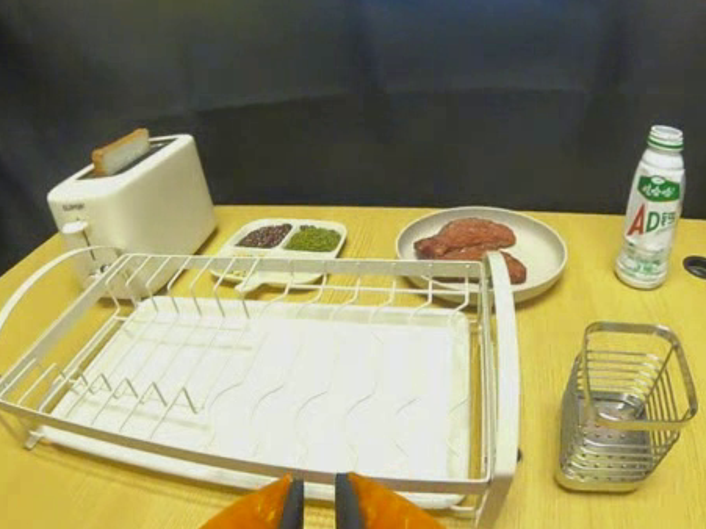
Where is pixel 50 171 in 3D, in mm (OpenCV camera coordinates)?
(-583, -213, 858)

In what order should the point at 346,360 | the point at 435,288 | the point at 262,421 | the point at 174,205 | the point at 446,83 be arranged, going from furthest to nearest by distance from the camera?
the point at 446,83 → the point at 174,205 → the point at 435,288 → the point at 346,360 → the point at 262,421

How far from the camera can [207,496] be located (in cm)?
31.2

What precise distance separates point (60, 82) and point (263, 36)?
0.404m

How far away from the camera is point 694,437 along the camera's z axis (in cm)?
31.1

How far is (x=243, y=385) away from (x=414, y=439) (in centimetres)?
15.7

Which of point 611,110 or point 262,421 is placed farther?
point 611,110

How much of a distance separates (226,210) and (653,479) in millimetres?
723

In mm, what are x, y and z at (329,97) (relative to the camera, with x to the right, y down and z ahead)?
(-32, -278, 708)

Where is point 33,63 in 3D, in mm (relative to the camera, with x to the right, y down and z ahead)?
(-580, -434, 743)

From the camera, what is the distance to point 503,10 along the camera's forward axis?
0.586 m

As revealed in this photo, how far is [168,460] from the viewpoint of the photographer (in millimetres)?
331

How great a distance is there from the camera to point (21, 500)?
29.7 centimetres

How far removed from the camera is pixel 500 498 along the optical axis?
23.4 cm

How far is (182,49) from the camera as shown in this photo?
0.704 m

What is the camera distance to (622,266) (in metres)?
0.520

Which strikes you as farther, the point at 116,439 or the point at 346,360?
the point at 346,360

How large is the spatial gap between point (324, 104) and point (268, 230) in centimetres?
23.0

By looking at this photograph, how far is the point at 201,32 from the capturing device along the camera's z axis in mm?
684

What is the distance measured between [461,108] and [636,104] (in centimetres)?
25.6

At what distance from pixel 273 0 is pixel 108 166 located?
36.3 centimetres

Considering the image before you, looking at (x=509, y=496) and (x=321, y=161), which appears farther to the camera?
(x=321, y=161)

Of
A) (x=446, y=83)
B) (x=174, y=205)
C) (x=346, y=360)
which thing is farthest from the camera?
(x=446, y=83)
